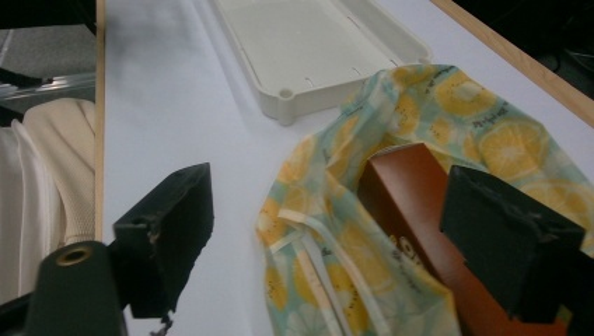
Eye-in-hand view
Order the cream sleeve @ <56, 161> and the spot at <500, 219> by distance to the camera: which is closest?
the spot at <500, 219>
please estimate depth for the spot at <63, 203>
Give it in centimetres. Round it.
29 cm
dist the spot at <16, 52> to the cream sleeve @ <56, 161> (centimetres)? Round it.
146 cm
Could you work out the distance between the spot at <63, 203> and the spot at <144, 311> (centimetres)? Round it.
29 cm
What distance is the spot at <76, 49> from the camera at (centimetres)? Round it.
134 cm
